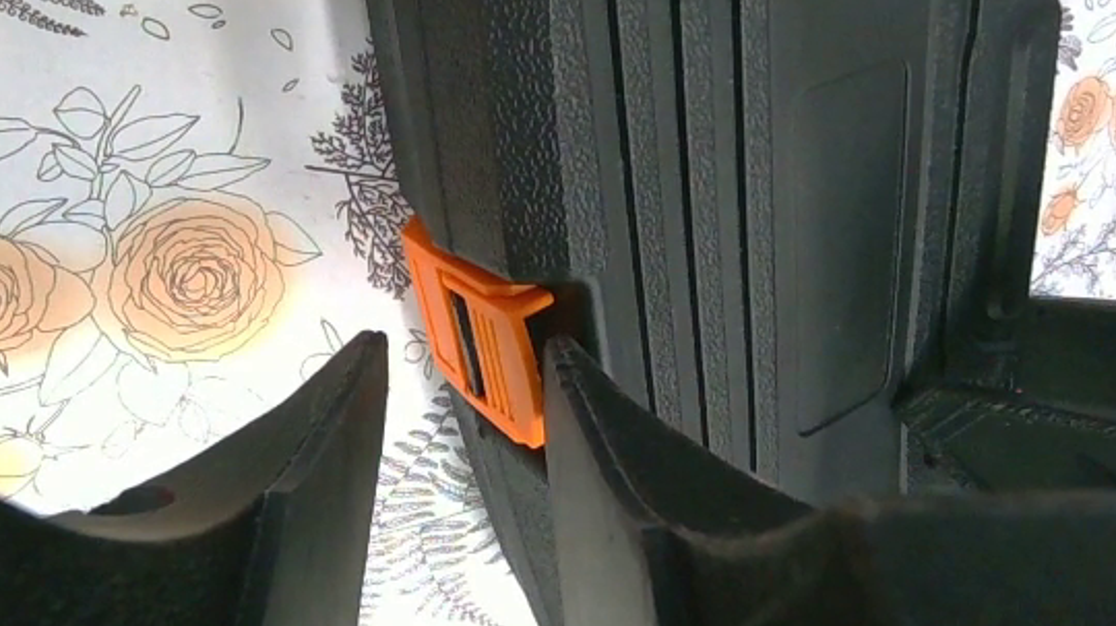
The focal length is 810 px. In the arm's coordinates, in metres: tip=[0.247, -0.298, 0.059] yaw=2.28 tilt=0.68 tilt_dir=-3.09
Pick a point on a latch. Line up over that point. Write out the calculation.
Latch: at (480, 333)
Where the gripper would land: (370, 263)
Offset right in the picture ≈ 0.007 m
Offset up in the picture ≈ 0.001 m
Picture right, in the arm's axes = (cos(yaw), sin(yaw)) = (cos(2.28), sin(2.28)) = (-0.651, 0.759)
Picture up, in the arm's axes = (-sin(yaw), cos(yaw)) = (-0.759, -0.651)
Move = offset right × picture right + offset up × picture up = 0.007 × (-0.651, 0.759) + 0.001 × (-0.759, -0.651) = (-0.005, 0.005) m
Goal = tip + move = (0.247, -0.298) + (-0.005, 0.005) = (0.242, -0.293) m
Distance to move = √((-0.005)² + 0.005²) = 0.007 m
Lined up already (within 0.02 m)? 0.007 < 0.02, so yes
